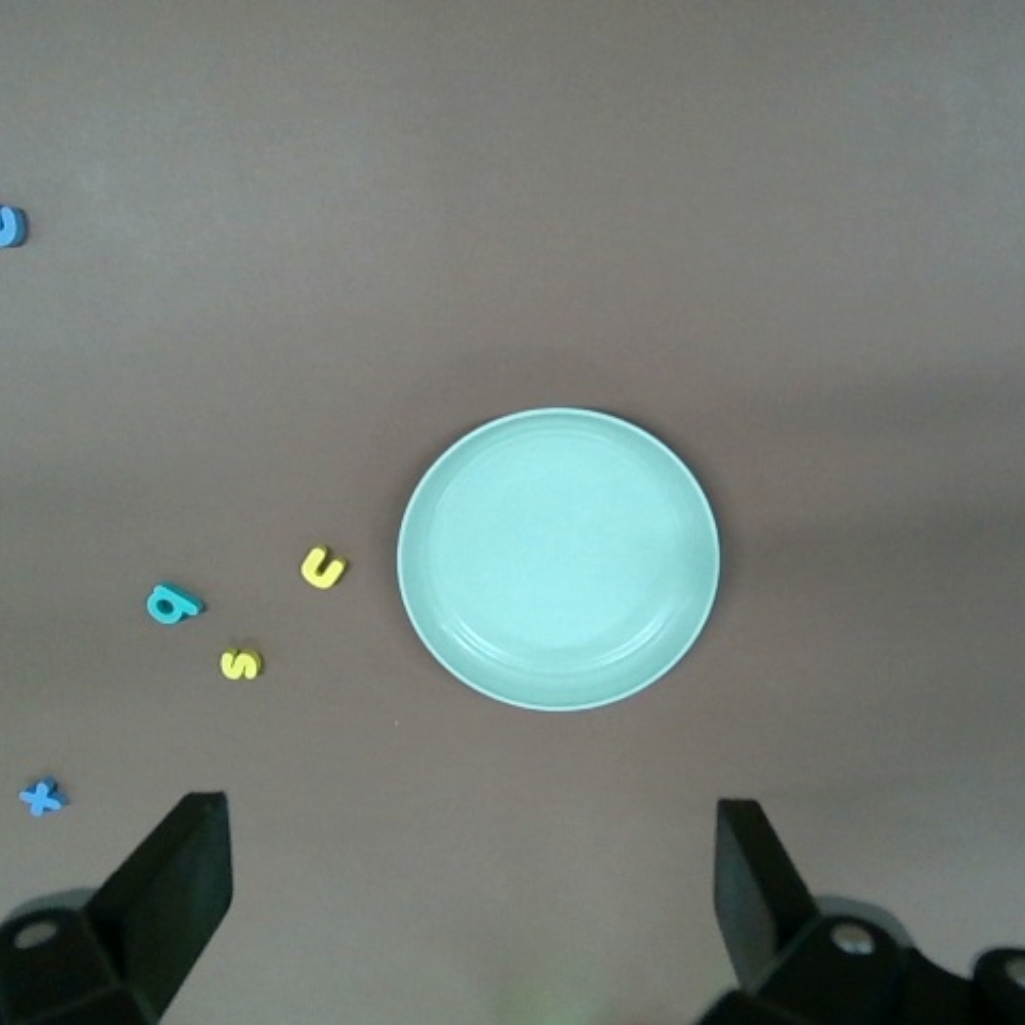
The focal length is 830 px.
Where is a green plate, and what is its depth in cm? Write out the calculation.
Pixel: (558, 558)
Opposite edges: (396, 560), (720, 560)
Apparent size = 720 - 396 = 324 px
Actual size ~ 19.9 cm
Distance = focal length * actual size / apparent size = 830 * 19.9 / 324 = 51.0 cm
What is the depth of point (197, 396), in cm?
51.0
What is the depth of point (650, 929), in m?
0.616
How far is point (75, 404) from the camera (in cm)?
51.5
